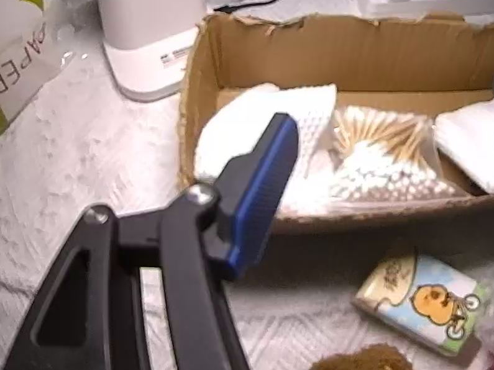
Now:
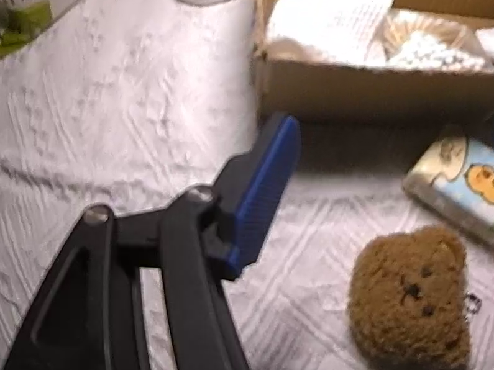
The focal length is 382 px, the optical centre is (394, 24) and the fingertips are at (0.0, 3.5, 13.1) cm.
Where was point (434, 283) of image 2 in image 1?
out of view
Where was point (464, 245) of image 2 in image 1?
[411, 361]
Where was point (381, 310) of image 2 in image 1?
out of view
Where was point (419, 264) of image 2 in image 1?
out of view
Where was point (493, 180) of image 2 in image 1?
[442, 300]
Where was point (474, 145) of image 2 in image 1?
[423, 263]
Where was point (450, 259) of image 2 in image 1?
out of view
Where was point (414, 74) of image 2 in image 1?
[345, 218]
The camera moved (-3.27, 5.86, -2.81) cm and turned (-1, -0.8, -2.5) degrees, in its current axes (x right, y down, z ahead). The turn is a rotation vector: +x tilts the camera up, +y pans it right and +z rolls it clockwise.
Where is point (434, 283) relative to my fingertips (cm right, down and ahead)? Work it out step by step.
Match in image 1: out of view, so can't triangulate
Depth ≈ 13.7 cm
Right of the camera ≈ 1.7 cm
Down from the camera ≈ 11.2 cm
Offset = (right, down, depth) - fingertips = (1.7, 11.2, 13.7) - (0.0, 3.5, 13.1) = (1.7, 7.7, 0.6) cm
Is that point where the fingertips would close? no
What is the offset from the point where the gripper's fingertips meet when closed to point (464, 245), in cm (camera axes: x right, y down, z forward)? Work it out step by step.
Match in image 1: (411, 361)
Lens distortion: too large to triangulate
Depth ≈ 18.3 cm
Right of the camera ≈ 3.9 cm
Down from the camera ≈ 12.2 cm
Offset = (right, down, depth) - fingertips = (3.9, 12.2, 18.3) - (0.0, 3.5, 13.1) = (3.9, 8.7, 5.2) cm
Is that point where the fingertips would close? no
